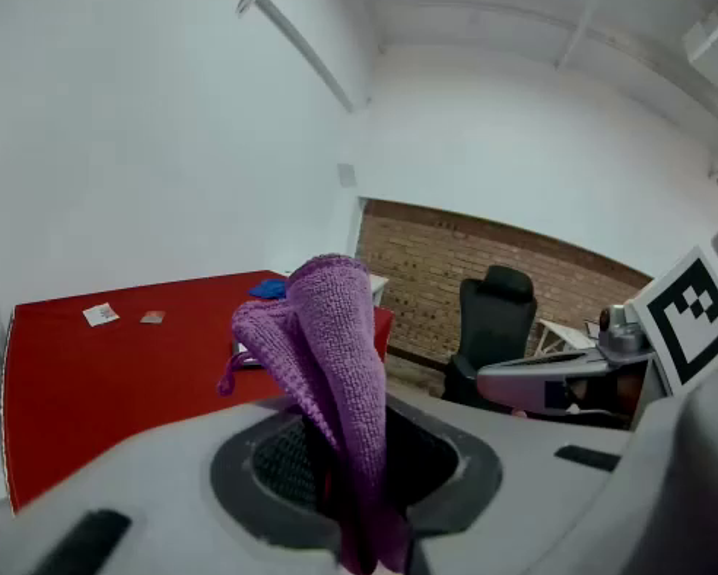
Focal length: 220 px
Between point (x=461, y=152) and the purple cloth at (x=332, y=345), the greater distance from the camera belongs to point (x=461, y=152).
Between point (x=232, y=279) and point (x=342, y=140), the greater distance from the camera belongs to point (x=342, y=140).
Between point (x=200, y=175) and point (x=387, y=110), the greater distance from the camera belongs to point (x=387, y=110).
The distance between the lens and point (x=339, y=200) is 197 centimetres.
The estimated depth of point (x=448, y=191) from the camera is 174 centimetres.
